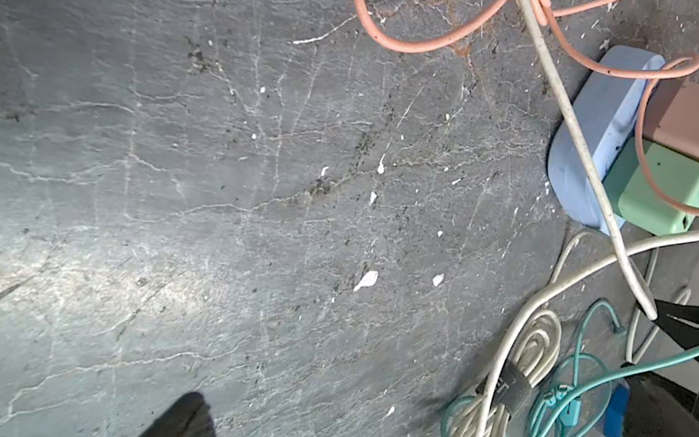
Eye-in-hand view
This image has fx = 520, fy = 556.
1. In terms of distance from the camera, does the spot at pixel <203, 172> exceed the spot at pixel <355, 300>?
No
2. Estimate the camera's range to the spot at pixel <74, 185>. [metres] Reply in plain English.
Roughly 0.148 metres from the viewpoint.
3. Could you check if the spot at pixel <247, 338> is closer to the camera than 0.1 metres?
No
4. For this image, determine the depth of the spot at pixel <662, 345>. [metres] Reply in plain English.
0.663 metres from the camera.
